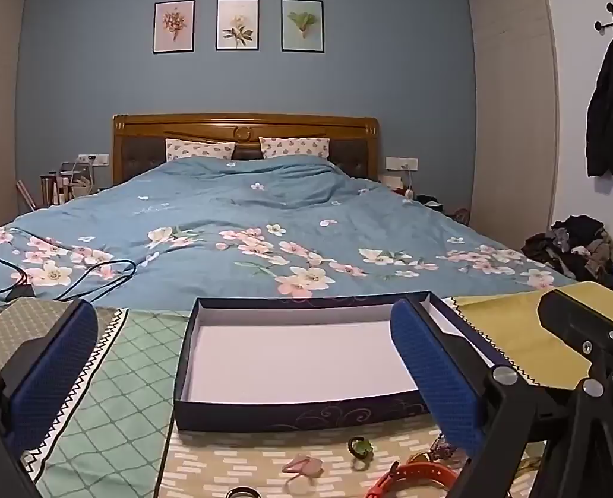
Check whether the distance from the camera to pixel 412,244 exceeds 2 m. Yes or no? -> No.
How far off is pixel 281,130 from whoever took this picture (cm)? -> 232.6 cm.
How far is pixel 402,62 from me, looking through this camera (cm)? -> 238.1 cm.
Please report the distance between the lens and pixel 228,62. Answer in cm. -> 223.0 cm.
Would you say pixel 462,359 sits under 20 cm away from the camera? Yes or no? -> Yes.
